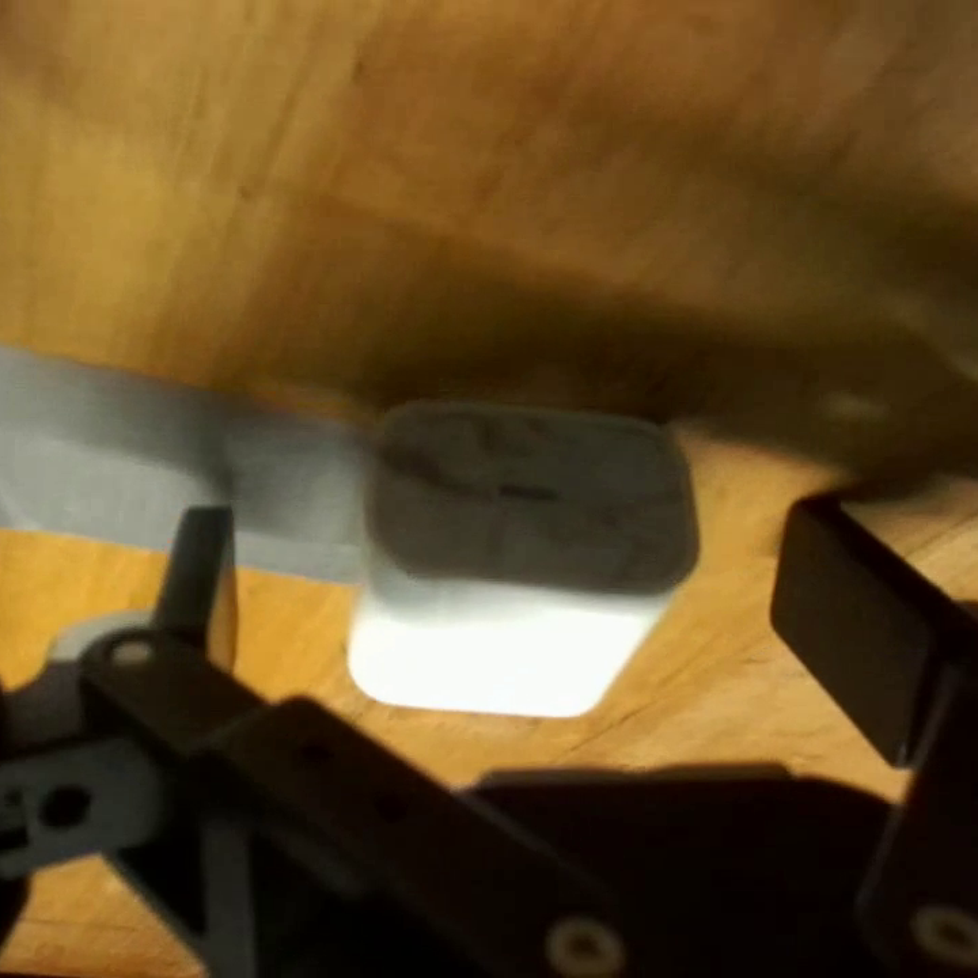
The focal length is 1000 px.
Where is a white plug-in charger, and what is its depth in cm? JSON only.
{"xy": [529, 511], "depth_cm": 12.7}
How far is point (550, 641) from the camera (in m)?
0.133
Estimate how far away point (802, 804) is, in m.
0.091
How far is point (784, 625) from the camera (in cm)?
16.2
